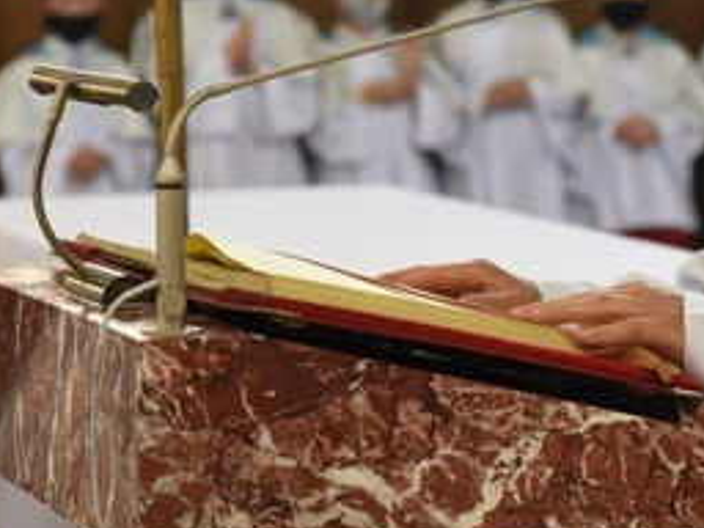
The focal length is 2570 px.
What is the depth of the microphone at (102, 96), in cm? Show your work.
Edges: (122, 76), (101, 303)
Physical size parallel to the image plane ≈ 19.0 cm
Size in pixels = √((122 - 101)² + (303 - 76)²) = 228 px
Depth = focal length · physical size / size in pixels = 2570 · 19.0 / 228 = 214.2 cm
